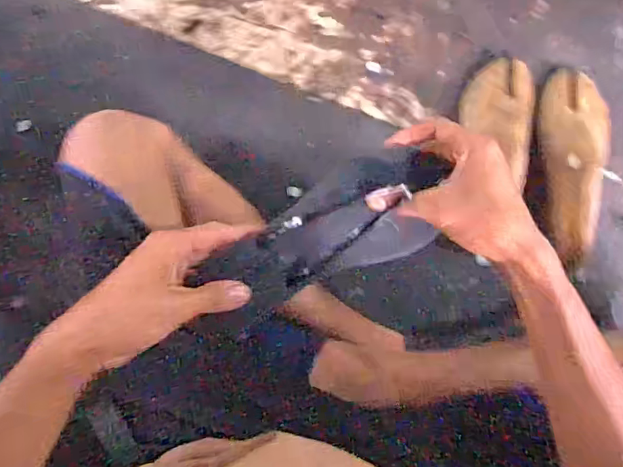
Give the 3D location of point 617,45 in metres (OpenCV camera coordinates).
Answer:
(0.374, -0.231, 0.637)

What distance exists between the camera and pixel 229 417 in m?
0.436

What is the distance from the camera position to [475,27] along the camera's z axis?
2.110 feet

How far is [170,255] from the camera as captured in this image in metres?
0.422

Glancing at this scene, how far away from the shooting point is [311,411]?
1.498 ft

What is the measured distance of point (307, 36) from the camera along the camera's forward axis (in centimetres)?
64.7

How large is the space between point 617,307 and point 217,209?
46.9 centimetres

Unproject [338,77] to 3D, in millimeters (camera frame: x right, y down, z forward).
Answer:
(34, -190, 646)

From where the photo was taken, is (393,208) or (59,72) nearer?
(393,208)

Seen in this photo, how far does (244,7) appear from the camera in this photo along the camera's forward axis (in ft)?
2.111

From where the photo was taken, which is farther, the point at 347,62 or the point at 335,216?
the point at 347,62

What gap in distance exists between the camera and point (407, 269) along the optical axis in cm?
45.4

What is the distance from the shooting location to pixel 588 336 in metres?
0.405

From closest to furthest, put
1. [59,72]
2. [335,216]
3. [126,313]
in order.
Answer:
[126,313] → [335,216] → [59,72]

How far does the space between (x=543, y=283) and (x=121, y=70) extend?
20.22 inches

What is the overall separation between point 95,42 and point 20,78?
92 millimetres

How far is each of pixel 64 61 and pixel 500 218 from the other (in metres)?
0.493

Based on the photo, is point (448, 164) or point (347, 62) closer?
point (448, 164)

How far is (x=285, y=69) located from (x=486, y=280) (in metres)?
0.366

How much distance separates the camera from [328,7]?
64.8 cm

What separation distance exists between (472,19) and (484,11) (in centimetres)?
1.9

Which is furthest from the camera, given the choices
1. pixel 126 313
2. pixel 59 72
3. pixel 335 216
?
pixel 59 72

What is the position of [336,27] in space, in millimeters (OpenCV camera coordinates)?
(30, -252, 648)
